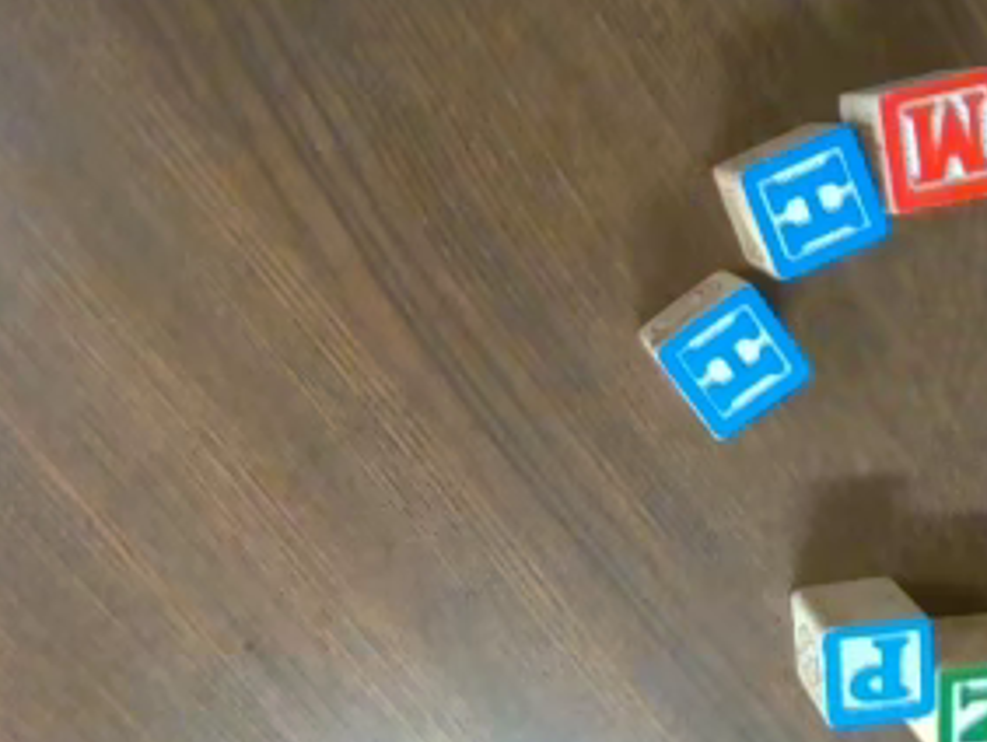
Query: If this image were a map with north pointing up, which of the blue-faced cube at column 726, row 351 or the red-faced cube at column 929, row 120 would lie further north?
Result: the red-faced cube
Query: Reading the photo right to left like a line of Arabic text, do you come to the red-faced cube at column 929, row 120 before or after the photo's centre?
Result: before
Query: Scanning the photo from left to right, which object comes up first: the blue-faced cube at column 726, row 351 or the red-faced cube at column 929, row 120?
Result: the blue-faced cube
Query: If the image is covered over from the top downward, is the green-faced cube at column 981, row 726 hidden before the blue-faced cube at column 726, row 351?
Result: no
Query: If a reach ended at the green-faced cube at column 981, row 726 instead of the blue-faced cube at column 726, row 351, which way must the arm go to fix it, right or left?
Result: left
